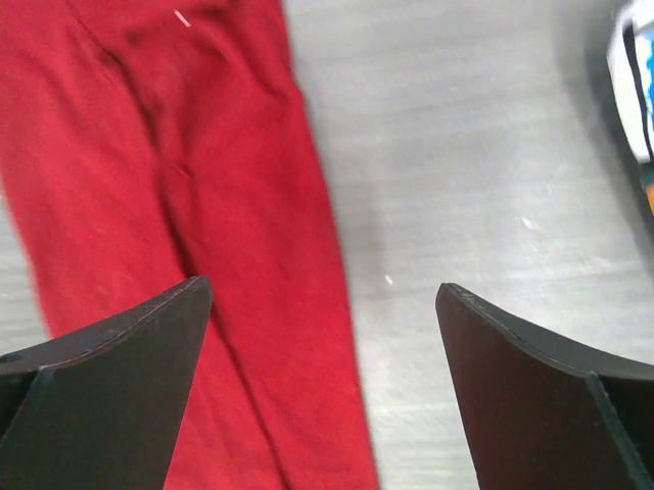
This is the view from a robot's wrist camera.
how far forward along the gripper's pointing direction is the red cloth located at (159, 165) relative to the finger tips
13.7 centimeters
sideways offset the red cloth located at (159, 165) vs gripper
left: 11.5 centimeters
